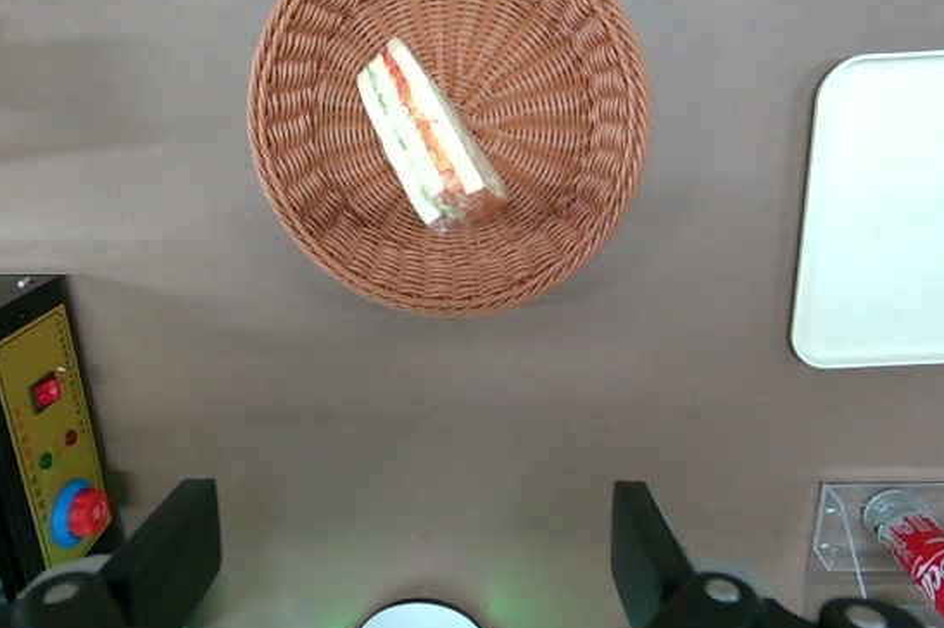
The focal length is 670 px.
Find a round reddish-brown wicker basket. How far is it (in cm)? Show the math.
Location: (556, 45)
Opposite edges: (247, 110), (648, 110)
Size in the image = 648 - 247 = 401 px
Actual size ~ 29.0 cm
Distance = focal length * actual size / size in the image = 670 * 29.0 / 401 = 48.5 cm
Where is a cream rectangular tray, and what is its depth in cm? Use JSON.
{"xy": [908, 209], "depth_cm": 55.3}
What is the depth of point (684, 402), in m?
0.616
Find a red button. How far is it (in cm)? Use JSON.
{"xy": [47, 392], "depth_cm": 56.1}
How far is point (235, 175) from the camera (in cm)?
55.8
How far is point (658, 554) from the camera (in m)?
0.115
